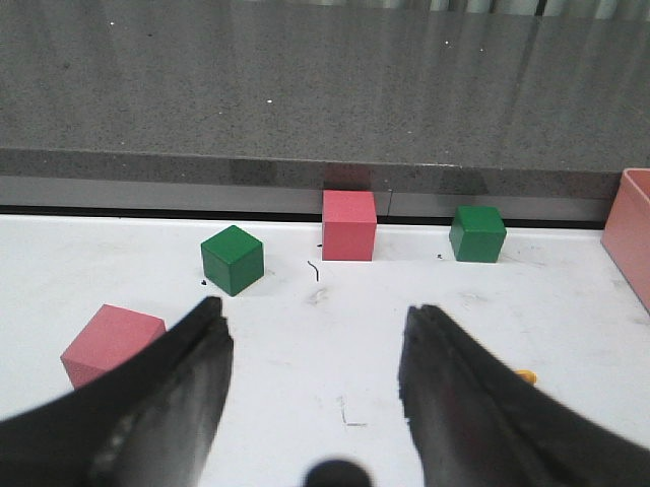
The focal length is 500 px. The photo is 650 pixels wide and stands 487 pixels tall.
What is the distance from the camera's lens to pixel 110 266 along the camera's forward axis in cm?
56.7

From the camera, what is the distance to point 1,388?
44.2cm

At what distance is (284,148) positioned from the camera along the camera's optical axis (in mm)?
602

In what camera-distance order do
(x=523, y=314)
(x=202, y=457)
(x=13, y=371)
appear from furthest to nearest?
(x=523, y=314) → (x=13, y=371) → (x=202, y=457)

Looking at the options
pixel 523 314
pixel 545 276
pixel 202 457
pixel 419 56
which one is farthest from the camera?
pixel 419 56

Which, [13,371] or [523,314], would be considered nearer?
[13,371]

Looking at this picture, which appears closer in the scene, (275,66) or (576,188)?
(576,188)

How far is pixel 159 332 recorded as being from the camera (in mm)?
434

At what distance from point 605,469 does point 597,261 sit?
2.051ft

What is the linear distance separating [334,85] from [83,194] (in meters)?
0.379

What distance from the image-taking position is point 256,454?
1.339 feet

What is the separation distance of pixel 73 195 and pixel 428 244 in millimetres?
445

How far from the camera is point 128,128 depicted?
0.622 metres

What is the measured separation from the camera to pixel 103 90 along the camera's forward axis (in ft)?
2.286

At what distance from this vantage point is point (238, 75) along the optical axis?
760mm

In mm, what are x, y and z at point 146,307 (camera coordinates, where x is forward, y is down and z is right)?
(522, 91, -186)

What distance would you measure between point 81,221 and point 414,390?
0.612 meters

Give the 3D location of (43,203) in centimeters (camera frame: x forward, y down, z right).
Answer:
(63.3, -2.2, -35.6)

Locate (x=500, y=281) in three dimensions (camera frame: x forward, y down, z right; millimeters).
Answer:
(577, 70, 201)

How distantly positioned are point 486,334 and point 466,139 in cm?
25.5

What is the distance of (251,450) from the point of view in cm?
41.0

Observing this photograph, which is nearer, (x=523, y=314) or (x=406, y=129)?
(x=523, y=314)

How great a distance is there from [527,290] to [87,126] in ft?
1.842
